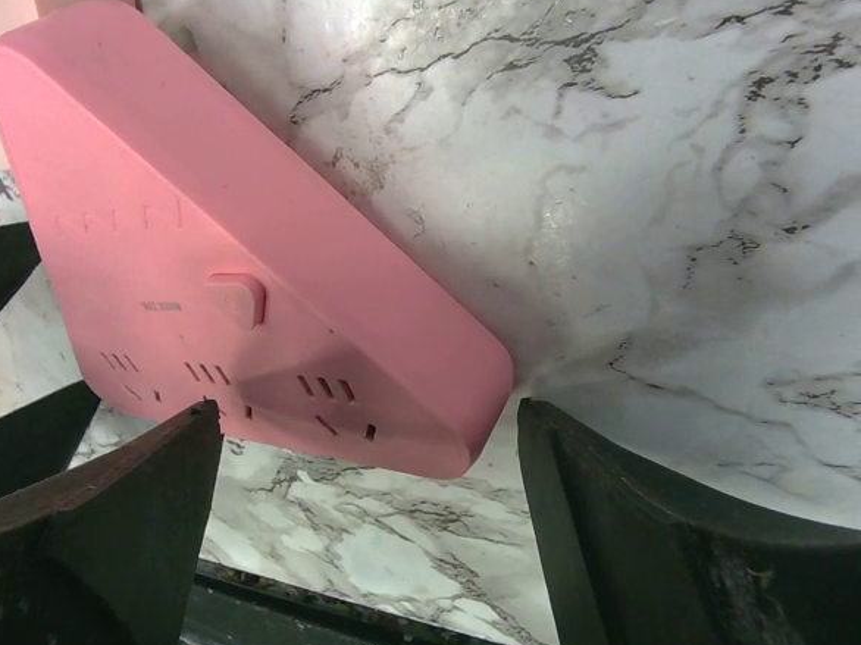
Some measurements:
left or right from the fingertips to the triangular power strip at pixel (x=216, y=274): left
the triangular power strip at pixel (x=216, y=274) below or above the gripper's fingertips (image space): above
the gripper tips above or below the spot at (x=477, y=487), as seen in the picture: above
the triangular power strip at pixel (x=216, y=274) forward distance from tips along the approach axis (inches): 0.4
